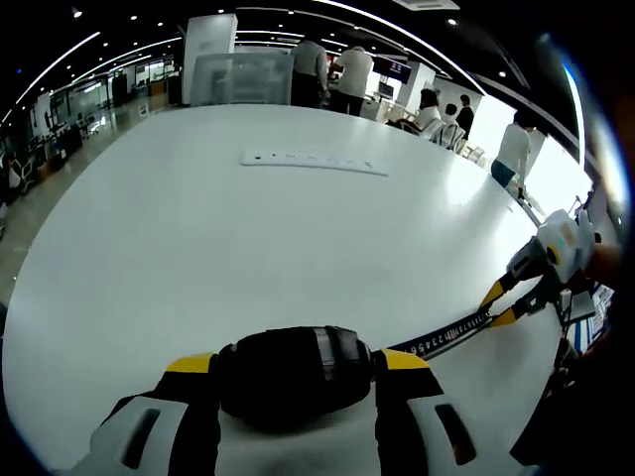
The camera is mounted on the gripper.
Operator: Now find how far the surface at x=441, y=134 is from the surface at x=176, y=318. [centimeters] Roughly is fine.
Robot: roughly 333 cm
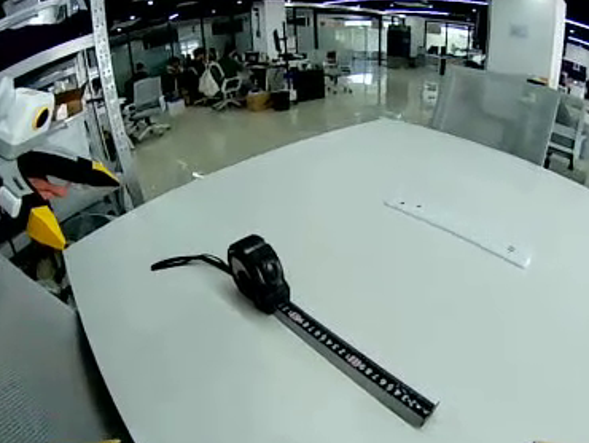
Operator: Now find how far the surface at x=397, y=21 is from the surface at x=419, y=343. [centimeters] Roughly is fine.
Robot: roughly 682 cm
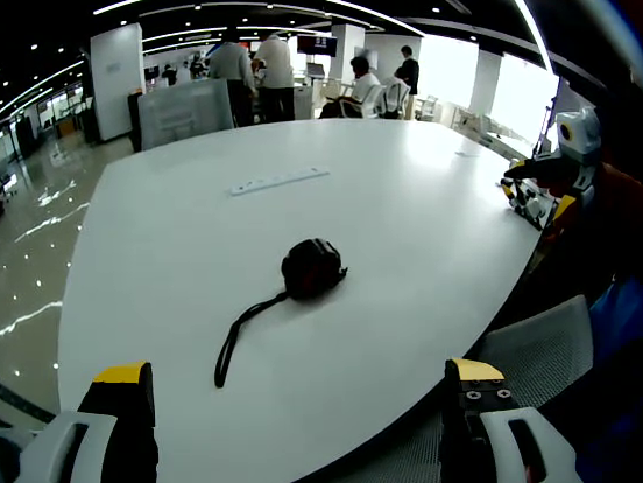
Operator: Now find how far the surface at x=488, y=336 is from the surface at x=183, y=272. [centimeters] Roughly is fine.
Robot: roughly 54 cm
